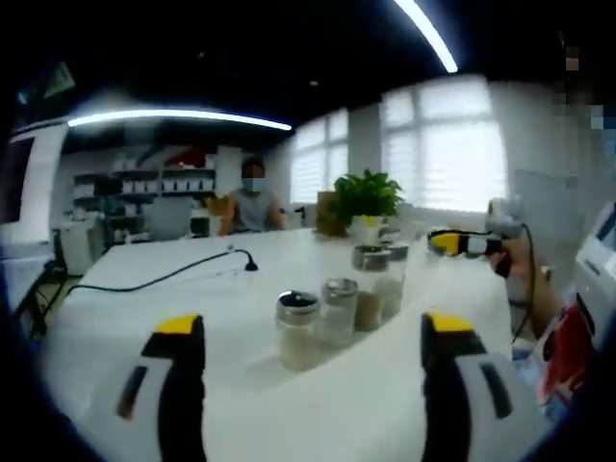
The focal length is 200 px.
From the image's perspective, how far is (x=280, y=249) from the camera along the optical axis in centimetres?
78.1

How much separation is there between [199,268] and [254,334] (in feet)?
1.162

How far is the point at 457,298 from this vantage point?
0.327 meters

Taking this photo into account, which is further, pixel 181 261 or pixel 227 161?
pixel 227 161

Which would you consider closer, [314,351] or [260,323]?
[314,351]

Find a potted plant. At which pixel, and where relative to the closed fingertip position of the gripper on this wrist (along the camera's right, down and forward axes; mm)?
(366,197), offset (261, -201, 833)

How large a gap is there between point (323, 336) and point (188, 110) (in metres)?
3.841

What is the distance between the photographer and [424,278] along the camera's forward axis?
0.462 metres

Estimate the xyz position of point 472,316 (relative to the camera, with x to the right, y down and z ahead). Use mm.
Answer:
(286, 159, 252)

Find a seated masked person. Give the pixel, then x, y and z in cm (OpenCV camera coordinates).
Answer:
(252,203), at (-54.7, -22.3, 173.1)

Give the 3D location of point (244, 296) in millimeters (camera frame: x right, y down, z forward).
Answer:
(-137, 136, 367)

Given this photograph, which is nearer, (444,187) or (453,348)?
(453,348)

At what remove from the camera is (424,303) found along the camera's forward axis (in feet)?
1.090

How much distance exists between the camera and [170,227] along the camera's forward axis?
57.76 inches

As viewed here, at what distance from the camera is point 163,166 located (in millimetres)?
3688

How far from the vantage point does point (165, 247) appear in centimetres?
70.4

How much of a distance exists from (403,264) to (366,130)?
10.006 ft

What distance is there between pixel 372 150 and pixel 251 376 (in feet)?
10.042

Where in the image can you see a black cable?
(154, 281)

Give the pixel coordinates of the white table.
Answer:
(144, 326)

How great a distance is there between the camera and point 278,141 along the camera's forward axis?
495.6 cm
